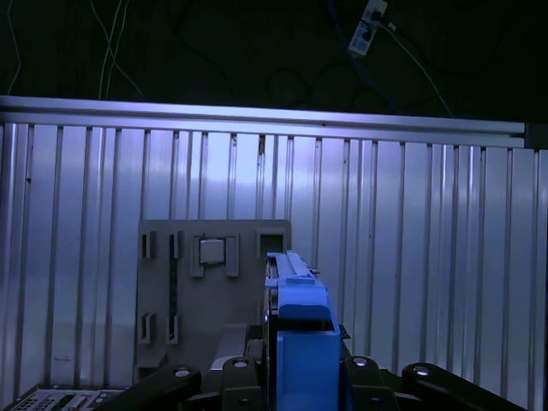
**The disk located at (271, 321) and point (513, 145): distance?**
My estimate is 0.52 m.

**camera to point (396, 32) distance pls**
The depth is 1.35 m.

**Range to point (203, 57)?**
The depth is 1.31 m.

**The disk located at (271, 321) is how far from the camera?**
0.12 m, roughly.

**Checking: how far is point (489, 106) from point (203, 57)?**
Estimated: 1.17 m.

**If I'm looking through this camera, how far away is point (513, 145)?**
It's about 0.49 m away.

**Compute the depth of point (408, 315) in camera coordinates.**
0.48 m, roughly.

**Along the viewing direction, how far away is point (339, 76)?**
Maybe 1.34 m.

